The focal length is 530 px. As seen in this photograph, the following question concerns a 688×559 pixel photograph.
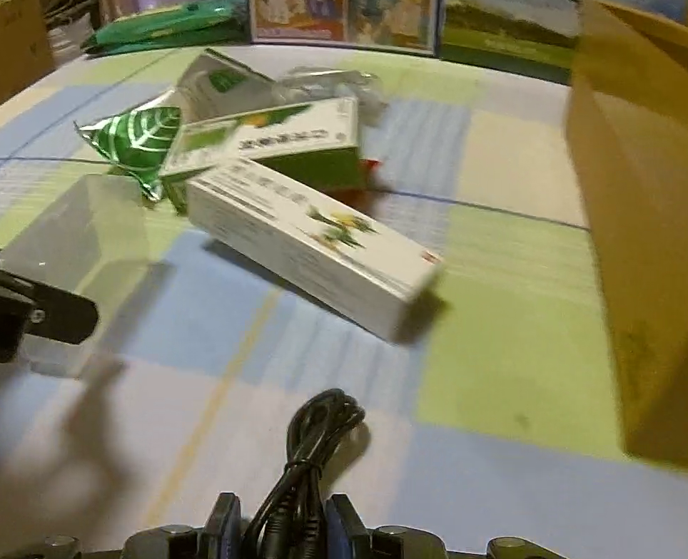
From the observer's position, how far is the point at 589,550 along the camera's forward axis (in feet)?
0.51

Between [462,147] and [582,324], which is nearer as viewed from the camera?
[582,324]

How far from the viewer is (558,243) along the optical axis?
0.30 meters

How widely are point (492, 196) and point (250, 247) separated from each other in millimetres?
167

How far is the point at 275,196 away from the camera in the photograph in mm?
255

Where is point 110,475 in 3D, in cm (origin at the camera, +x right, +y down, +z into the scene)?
(-8.5, 7.0, 17.2)

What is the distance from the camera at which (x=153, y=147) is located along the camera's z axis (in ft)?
1.08

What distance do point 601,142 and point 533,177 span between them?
2.76 inches

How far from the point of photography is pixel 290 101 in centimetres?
40.5

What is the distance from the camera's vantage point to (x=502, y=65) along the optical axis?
55.3 cm

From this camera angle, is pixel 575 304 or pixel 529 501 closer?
pixel 529 501

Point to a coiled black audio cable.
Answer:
(292,500)

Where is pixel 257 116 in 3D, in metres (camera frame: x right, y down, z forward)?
(-0.050, -0.101, 0.315)

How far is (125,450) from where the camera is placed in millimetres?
181

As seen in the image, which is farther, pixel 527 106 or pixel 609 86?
pixel 527 106

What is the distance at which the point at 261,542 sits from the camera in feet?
0.40

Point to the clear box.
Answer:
(78, 229)

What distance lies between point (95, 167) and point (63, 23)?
1.24 m
